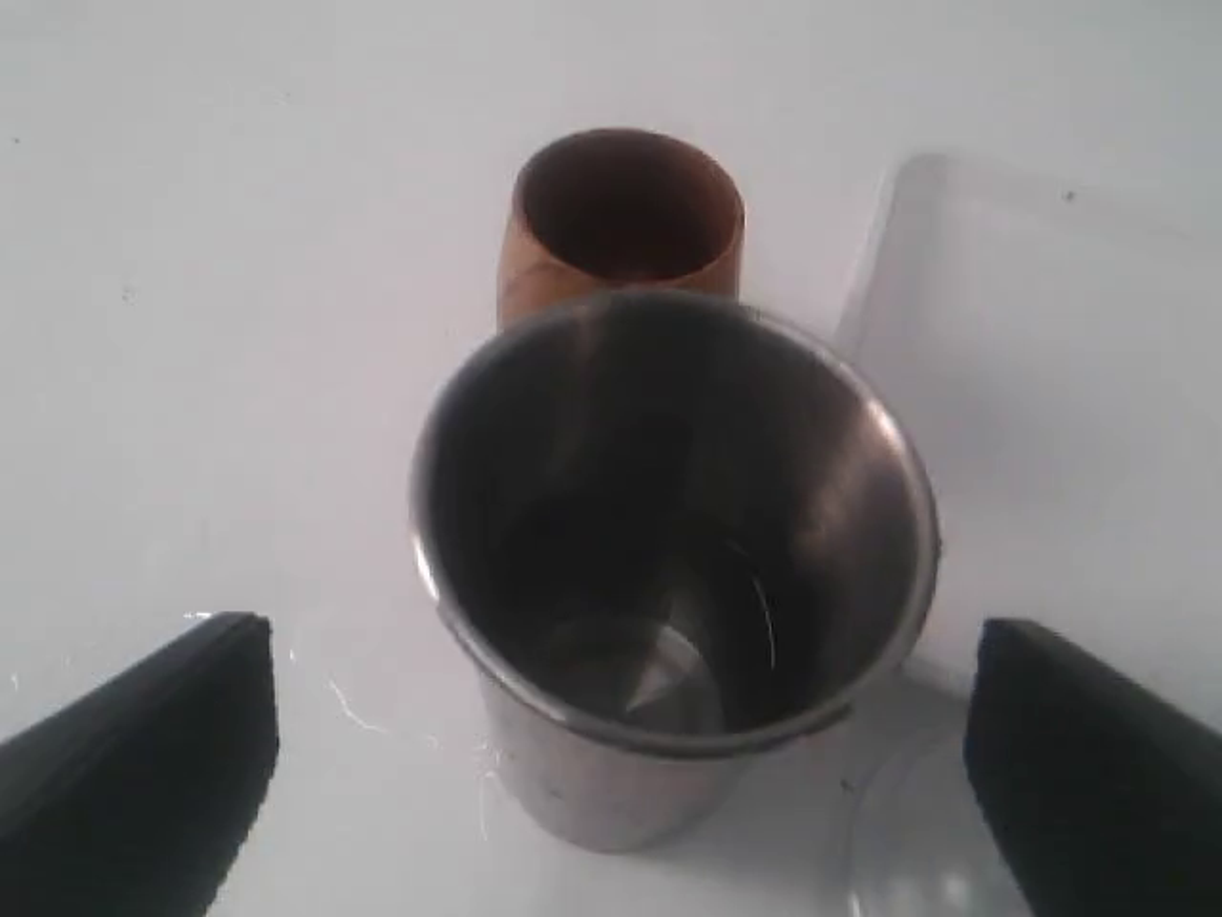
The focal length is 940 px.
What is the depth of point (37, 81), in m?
0.42
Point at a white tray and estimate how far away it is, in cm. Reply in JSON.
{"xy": [1033, 319], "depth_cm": 37.9}
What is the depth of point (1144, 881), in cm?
8.4
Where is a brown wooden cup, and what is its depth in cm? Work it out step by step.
Pixel: (617, 205)
Endpoints: (506, 233), (741, 202)
Apparent span = sqrt((741 - 506)^2 + (233 - 202)^2) = 237 px
Actual span: about 7.1 cm
Distance = focal length * actual span / apparent span = 940 * 7.1 / 237 = 28.2 cm
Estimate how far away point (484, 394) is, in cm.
19.1
